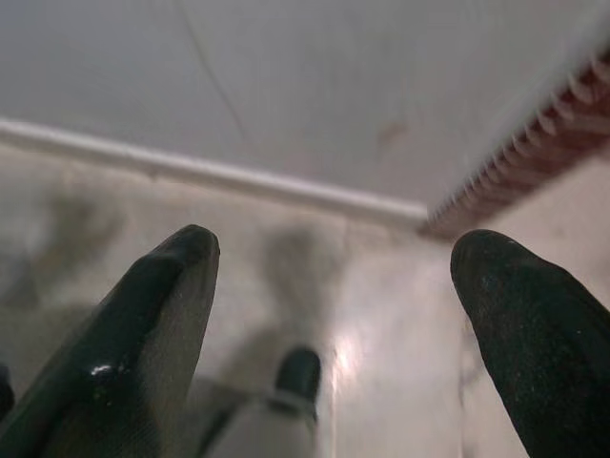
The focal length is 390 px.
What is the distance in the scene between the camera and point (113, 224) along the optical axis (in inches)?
27.62

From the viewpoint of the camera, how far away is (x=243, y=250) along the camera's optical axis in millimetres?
672

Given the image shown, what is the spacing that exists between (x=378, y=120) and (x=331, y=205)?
0.892ft

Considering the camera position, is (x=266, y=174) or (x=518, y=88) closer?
(x=518, y=88)

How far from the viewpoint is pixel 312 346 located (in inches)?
24.92

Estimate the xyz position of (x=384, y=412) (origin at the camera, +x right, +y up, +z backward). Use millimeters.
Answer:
(126, -293, -605)

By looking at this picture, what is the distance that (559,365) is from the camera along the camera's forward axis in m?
0.062

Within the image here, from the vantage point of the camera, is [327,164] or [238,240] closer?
[327,164]

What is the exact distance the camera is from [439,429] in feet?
1.953

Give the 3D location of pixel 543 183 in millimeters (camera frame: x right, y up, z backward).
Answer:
(223, 41, -355)

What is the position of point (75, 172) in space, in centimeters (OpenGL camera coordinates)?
(-44.3, 10.7, -73.6)

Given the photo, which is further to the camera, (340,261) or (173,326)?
(340,261)

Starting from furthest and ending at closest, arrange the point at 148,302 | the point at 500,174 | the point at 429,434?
the point at 429,434 > the point at 500,174 > the point at 148,302

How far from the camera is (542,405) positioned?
67mm

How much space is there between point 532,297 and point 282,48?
0.945ft

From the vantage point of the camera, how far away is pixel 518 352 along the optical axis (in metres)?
0.074

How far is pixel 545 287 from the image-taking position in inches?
2.73

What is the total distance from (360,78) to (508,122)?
133 mm

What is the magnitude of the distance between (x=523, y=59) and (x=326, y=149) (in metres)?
0.245

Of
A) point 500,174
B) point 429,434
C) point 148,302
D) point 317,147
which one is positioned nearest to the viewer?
point 148,302

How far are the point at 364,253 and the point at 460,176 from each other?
252 mm

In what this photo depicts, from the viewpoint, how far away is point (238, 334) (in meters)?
0.644

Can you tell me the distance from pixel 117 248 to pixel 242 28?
52.9cm
